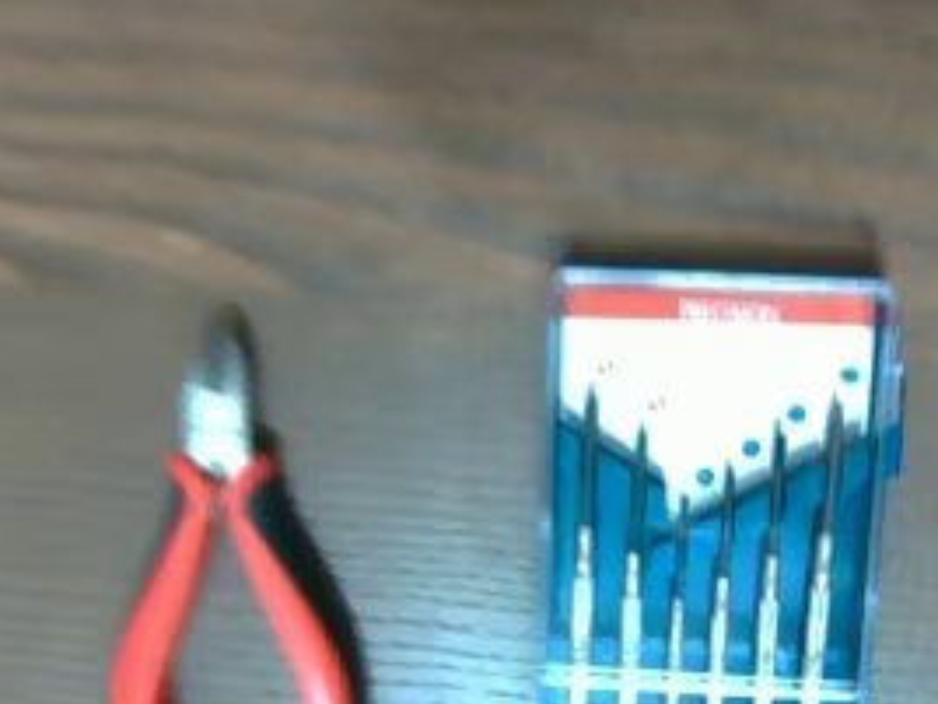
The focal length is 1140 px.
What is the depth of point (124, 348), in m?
0.249
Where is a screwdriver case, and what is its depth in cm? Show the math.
Position in the image: (729, 369)
Edge pixels: (549, 567), (878, 585)
Size in pixels = sqrt((878 - 549)**2 + (585 - 567)**2) = 329 px
Real size ~ 6.9 cm
Depth = focal length * real size / size in pixels = 1140 * 6.9 / 329 = 23.9 cm
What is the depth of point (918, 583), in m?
0.246
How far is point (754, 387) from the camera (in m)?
0.237
